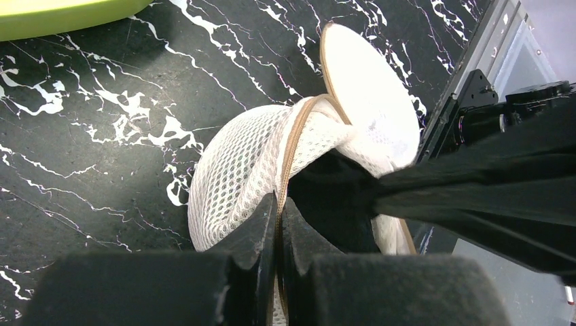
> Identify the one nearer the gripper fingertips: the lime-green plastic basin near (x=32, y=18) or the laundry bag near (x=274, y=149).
The laundry bag
